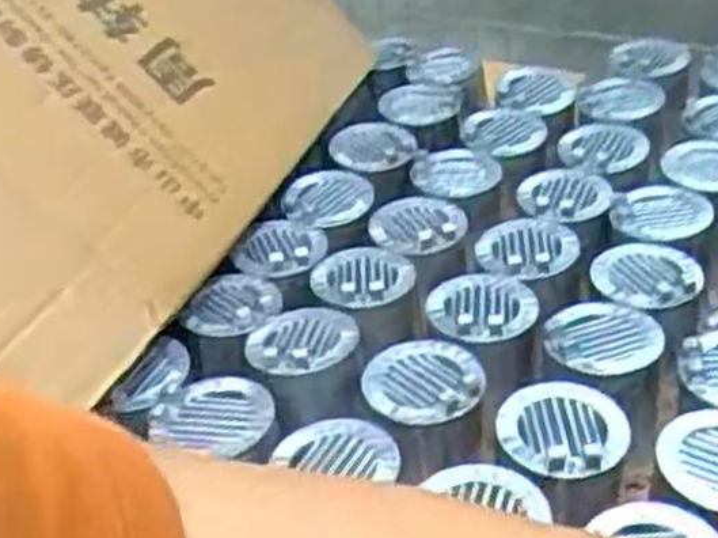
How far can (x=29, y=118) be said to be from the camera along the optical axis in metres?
0.867

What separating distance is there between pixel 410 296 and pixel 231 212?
0.168m

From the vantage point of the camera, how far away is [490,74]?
111.4 cm

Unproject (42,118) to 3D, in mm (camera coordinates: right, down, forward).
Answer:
(-262, -124, 863)

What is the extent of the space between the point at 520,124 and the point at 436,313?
30.5 centimetres

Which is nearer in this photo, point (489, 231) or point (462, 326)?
point (462, 326)

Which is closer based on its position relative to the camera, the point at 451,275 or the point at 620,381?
the point at 620,381

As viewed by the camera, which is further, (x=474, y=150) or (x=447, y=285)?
(x=474, y=150)

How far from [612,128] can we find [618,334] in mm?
306

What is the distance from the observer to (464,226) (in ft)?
3.014

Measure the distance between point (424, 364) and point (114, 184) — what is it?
31.0 centimetres

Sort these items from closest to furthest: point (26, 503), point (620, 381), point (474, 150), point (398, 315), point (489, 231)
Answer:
point (26, 503)
point (620, 381)
point (398, 315)
point (489, 231)
point (474, 150)

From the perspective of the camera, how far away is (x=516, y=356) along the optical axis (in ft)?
2.493

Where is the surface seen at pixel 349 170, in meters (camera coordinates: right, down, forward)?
(-0.009, -0.094, 0.994)

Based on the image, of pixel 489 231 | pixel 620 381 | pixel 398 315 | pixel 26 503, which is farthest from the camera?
pixel 489 231

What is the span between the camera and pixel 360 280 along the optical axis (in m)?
0.846

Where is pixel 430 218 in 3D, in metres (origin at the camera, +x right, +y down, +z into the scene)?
(0.064, -0.046, 0.928)

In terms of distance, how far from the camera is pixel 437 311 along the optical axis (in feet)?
2.646

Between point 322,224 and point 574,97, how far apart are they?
298 millimetres

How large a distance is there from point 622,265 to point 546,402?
0.570 feet

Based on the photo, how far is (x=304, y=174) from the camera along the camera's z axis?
3.294 ft

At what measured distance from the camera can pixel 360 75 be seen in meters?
1.175

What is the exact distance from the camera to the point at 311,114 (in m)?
1.226
